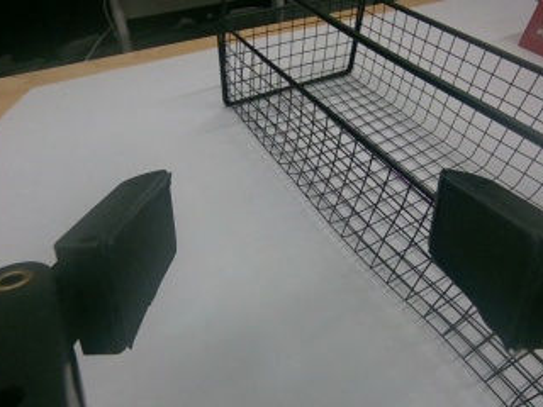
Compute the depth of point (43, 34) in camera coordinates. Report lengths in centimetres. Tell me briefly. Estimated at 178.7 cm.
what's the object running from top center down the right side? black wire mesh basket
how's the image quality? a bit dim, soft and grainy
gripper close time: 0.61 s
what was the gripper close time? The gripper close time was 0.61 s.
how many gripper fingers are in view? There are two gripper fingers in view.
